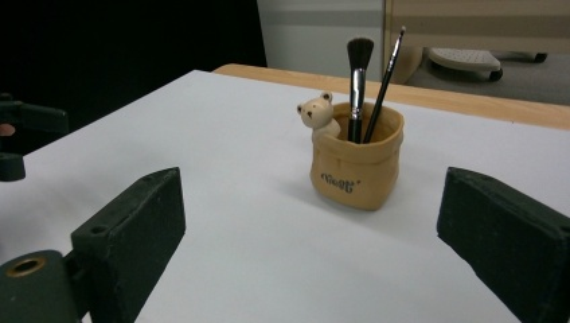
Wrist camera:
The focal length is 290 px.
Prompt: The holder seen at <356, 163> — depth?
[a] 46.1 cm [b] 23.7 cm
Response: [b]

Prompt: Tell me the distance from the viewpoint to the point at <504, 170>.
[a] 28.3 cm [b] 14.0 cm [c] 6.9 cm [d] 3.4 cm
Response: [a]

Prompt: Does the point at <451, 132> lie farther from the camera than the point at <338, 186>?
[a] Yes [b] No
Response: [a]

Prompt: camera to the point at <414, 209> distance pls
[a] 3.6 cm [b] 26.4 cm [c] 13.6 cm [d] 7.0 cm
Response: [b]

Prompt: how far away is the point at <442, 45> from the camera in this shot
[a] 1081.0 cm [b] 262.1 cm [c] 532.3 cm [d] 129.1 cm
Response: [d]

